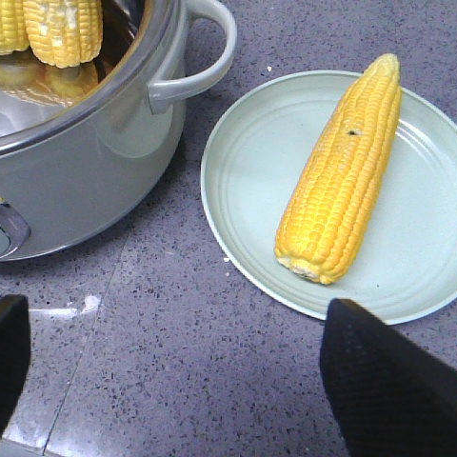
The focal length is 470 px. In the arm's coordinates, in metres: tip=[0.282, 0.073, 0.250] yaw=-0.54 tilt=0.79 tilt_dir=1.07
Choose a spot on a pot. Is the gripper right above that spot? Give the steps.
Pot: at (12, 156)
Where the gripper would land: (187, 387)
Error right in the image ≈ -0.081 m
Error up in the image ≈ 0.092 m
Image right, in the arm's axes = (cos(yaw), sin(yaw)) = (cos(-0.54), sin(-0.54)) = (0.858, -0.514)
Image up, in the arm's axes = (-sin(yaw), cos(yaw)) = (0.514, 0.858)
Move = error right · image right + error up · image up = -0.081 · (0.858, -0.514) + 0.092 · (0.514, 0.858) = (-0.022, 0.121) m
Goal = tip + move = (0.282, 0.073) + (-0.022, 0.121) = (0.260, 0.194) m
Length of the move = √((-0.022)² + 0.121²) = 0.123 m
Lined up (within 0.02 m)? 0.123 ≥ 0.02, so no
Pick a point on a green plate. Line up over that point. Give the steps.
Green plate: at (423, 251)
Where the gripper would land: (187, 387)
Error right in the image ≈ 0.159 m
Error up in the image ≈ 0.087 m
Image right, in the arm's axes = (cos(yaw), sin(yaw)) = (cos(-0.54), sin(-0.54)) = (0.858, -0.514)
Image up, in the arm's axes = (-sin(yaw), cos(yaw)) = (0.514, 0.858)
Move = error right · image right + error up · image up = 0.159 · (0.858, -0.514) + 0.087 · (0.514, 0.858) = (0.181, -0.007) m
Goal = tip + move = (0.282, 0.073) + (0.181, -0.007) = (0.463, 0.066) m
Length of the move = √(0.181² + (-0.007)²) = 0.181 m
Lined up before the move (within 0.02 m)? 0.181 ≥ 0.02, so no
